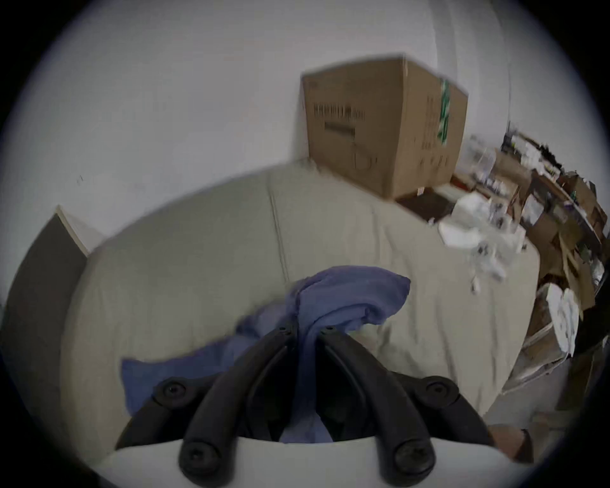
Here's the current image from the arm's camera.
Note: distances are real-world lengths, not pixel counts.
### How far from point [317, 254] is point [261, 241]? Round it.
0.15 m

### Point [253, 187] or point [317, 254], which one's closer?
Point [317, 254]

### How far does point [266, 136] lie from the point of view of this shot? Round it.
0.80 m

### What's the camera's distance to point [261, 241]? Round it.
0.46 m

### distance camera point [186, 252]
Round it.
0.45 m

